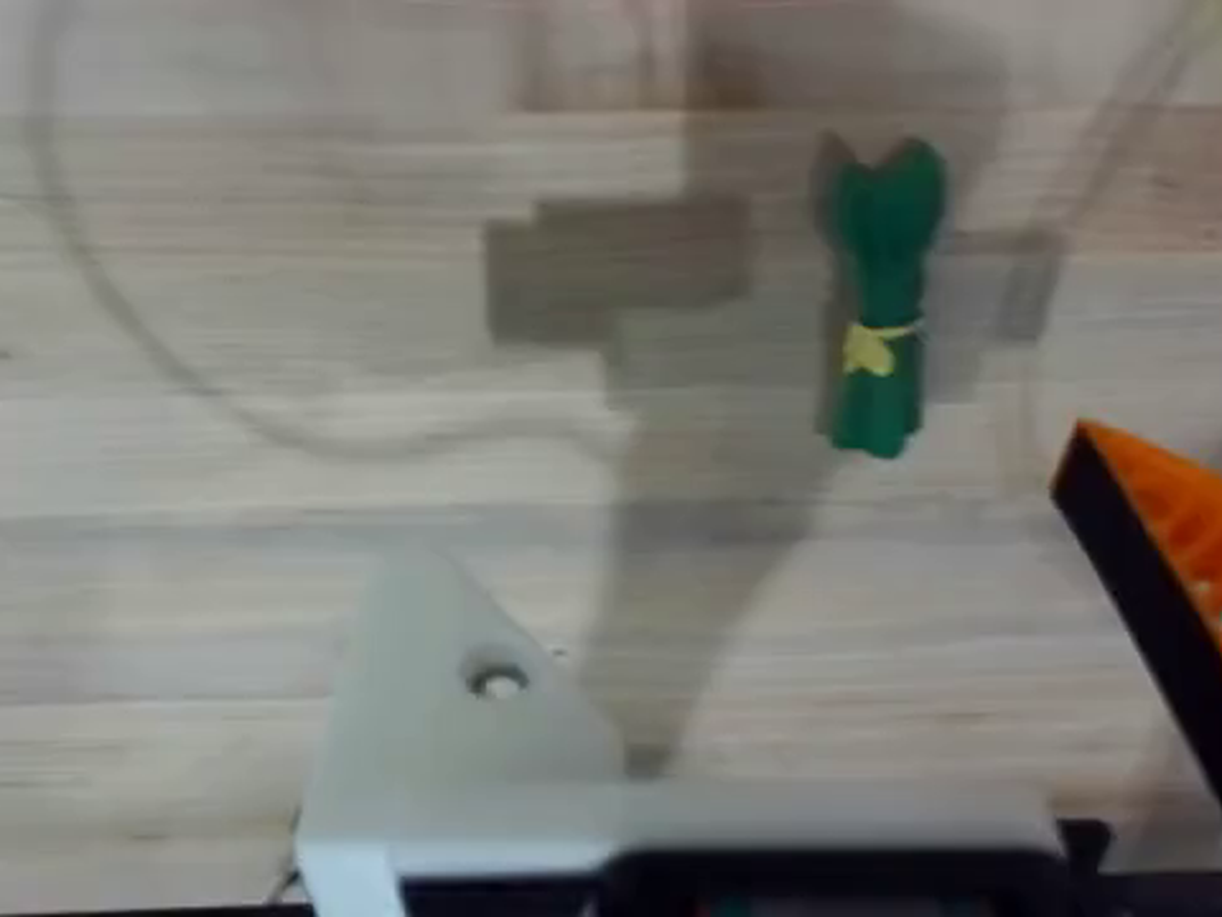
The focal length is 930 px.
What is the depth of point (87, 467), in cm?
32.5
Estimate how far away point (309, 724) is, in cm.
36.6
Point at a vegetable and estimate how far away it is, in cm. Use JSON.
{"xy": [879, 301], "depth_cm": 28.5}
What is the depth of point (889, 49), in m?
0.282
